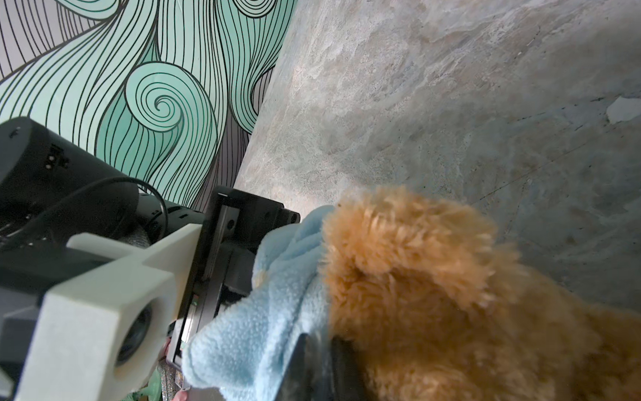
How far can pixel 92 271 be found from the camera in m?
0.078

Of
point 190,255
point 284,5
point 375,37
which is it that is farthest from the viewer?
point 284,5

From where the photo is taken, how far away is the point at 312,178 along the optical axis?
0.385 metres

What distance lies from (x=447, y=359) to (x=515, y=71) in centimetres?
22.2

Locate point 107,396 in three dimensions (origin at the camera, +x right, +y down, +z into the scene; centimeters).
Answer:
(-5.8, 5.0, 6.7)

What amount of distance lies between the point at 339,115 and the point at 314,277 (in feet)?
0.985

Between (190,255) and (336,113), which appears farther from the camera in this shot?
(336,113)

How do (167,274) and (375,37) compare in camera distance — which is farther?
(375,37)

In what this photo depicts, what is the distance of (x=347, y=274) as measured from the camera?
8.4 cm

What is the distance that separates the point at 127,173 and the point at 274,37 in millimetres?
448

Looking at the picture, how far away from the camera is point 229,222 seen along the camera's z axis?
15.0 cm

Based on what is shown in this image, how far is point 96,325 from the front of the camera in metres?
0.065

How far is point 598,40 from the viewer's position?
0.166 meters

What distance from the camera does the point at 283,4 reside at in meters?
0.568

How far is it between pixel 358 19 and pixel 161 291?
40.6cm

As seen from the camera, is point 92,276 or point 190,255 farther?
point 190,255

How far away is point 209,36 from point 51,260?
58.7 centimetres

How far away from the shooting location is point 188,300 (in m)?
0.138

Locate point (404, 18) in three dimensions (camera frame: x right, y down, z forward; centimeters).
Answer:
(9.9, -20.1, 29.7)

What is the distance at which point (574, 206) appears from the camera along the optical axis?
16.1 centimetres

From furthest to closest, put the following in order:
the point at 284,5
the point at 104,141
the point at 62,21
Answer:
the point at 284,5
the point at 104,141
the point at 62,21

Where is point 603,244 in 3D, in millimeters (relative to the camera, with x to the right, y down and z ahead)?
(169, 25, 148)

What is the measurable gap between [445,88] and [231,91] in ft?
1.654
